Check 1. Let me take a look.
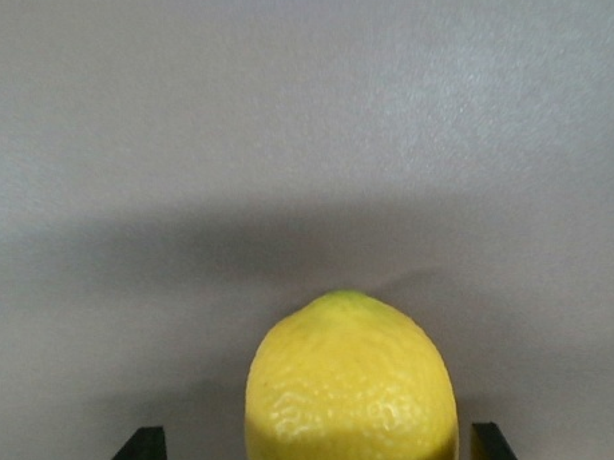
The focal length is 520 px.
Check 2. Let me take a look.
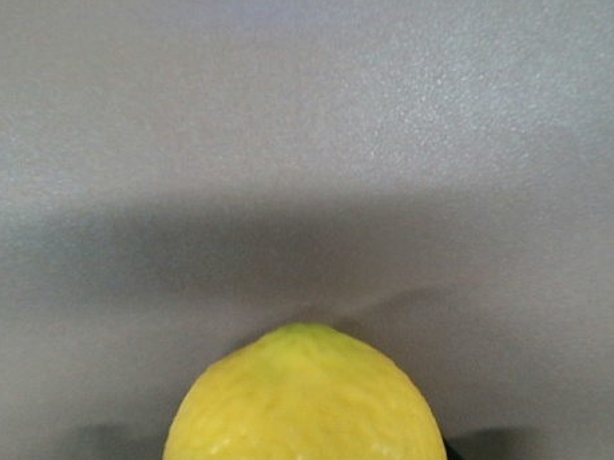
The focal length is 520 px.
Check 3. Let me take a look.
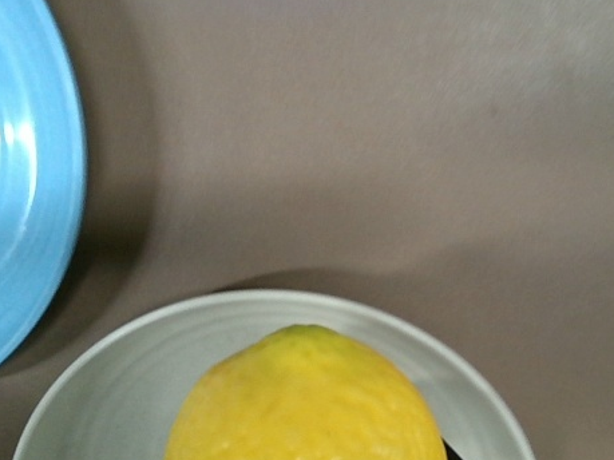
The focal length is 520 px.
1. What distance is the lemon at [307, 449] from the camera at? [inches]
3.8 inches
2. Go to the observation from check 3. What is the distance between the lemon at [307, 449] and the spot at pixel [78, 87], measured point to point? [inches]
6.3 inches
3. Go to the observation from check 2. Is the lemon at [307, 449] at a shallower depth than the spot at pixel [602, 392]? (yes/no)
yes
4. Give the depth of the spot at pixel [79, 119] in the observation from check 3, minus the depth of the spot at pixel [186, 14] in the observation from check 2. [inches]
2.1 inches
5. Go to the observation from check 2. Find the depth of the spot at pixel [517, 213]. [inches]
5.3 inches
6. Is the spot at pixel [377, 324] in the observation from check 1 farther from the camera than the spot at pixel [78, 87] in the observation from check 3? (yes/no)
no
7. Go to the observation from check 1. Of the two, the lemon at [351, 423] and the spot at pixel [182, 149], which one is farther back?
the spot at pixel [182, 149]
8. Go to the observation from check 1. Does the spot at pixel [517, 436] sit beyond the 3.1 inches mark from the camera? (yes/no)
yes
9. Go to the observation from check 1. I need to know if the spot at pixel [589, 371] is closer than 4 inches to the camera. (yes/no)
no
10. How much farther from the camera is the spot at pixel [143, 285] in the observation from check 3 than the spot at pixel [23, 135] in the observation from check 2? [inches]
2.4 inches
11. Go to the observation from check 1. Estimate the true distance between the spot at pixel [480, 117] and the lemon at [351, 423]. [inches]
4.2 inches
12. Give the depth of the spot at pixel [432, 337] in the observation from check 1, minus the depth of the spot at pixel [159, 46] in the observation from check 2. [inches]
1.6 inches
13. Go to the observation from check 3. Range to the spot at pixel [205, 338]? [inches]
8.0 inches
